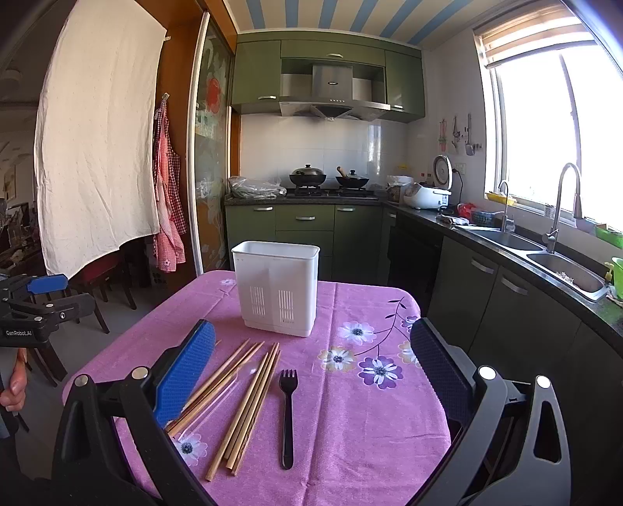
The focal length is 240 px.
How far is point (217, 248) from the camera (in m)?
1.715
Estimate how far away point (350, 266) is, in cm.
205.1
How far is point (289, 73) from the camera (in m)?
1.877
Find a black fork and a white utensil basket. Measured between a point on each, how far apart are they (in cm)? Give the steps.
Black fork: at (288, 380), depth ≈ 31.4 cm
White utensil basket: at (275, 274), depth ≈ 38.5 cm
Offset across the image ≈ 15.1 cm
Depth offset = 38.5 - 31.4 = 7.1 cm
Total distance = √(offset across the image² + depth offset²) = √(15.1² + 7.1²) = 16.7 cm
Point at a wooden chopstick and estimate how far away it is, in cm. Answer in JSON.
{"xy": [263, 396], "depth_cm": 28.9}
